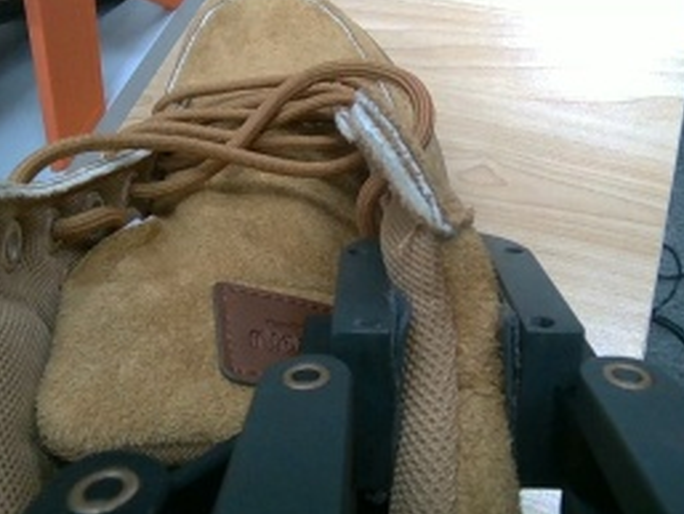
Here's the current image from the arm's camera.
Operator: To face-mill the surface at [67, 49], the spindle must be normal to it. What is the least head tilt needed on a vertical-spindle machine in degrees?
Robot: around 87 deg
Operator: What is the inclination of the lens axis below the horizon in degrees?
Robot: around 63 deg
